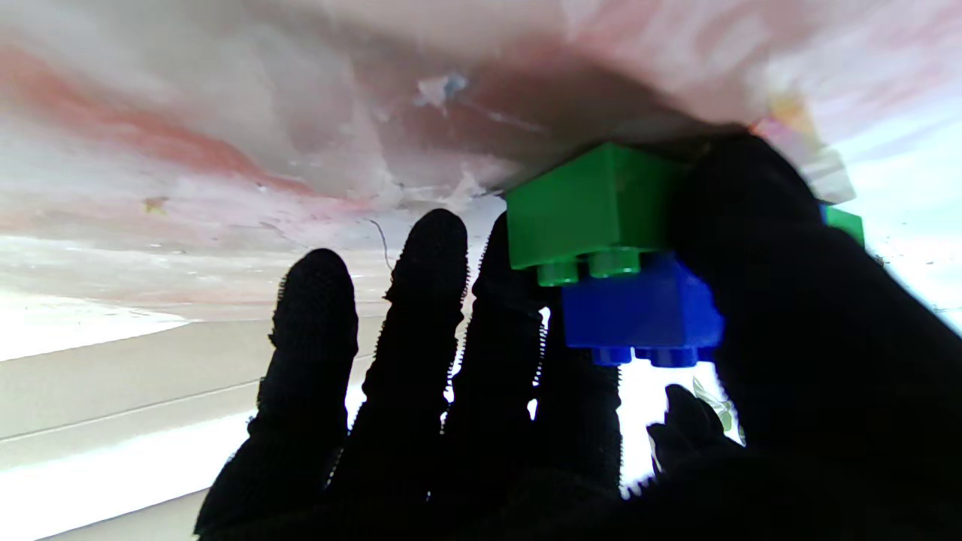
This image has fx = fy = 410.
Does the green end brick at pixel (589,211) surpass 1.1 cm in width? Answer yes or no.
Yes
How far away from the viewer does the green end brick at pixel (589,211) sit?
7.8 cm
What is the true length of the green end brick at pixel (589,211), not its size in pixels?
3.4 cm
